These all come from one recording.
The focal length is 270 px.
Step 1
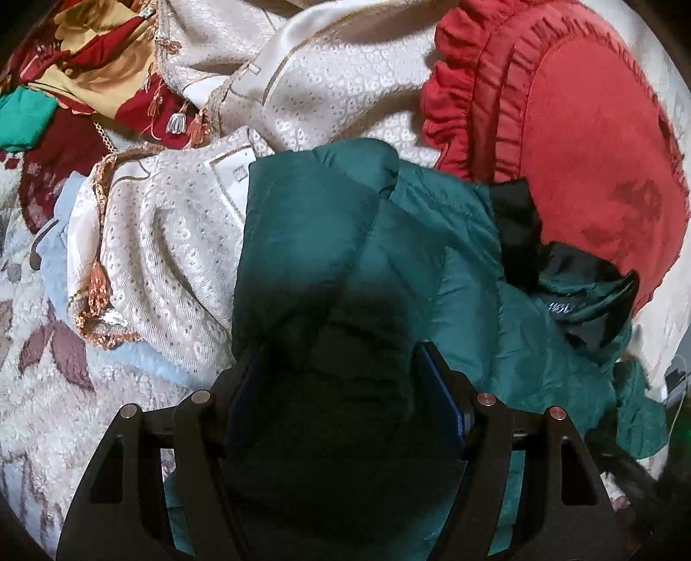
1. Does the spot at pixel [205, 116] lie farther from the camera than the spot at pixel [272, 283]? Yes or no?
yes
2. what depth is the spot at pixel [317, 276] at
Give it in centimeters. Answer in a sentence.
Its depth is about 10.7 cm.
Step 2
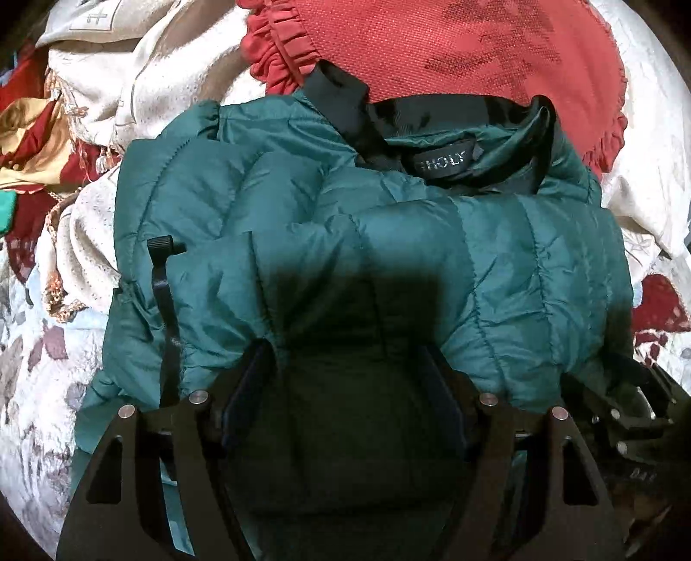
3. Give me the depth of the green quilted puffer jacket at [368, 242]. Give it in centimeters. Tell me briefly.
Somewhere near 10.6 cm.
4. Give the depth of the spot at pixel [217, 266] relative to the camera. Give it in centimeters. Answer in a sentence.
I'd say 9.4 cm.
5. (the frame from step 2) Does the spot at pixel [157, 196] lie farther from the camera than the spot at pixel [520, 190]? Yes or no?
no
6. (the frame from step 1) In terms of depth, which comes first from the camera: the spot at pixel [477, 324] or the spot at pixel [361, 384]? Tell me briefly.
Looks like the spot at pixel [361, 384].
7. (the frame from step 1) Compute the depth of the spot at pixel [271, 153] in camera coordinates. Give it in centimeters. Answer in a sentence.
It's 18.6 cm away.
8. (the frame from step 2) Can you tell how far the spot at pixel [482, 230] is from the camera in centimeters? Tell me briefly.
11.5 cm.
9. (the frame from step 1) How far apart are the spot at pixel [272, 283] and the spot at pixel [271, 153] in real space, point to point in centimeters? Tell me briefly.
Estimated: 13.1 cm.
